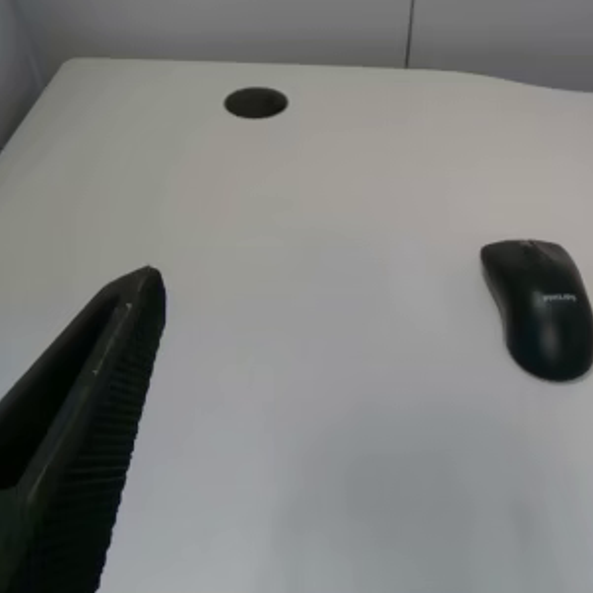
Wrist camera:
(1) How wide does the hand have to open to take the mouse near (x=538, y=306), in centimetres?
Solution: 5.2 cm
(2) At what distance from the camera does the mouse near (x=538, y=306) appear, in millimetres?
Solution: 380 mm
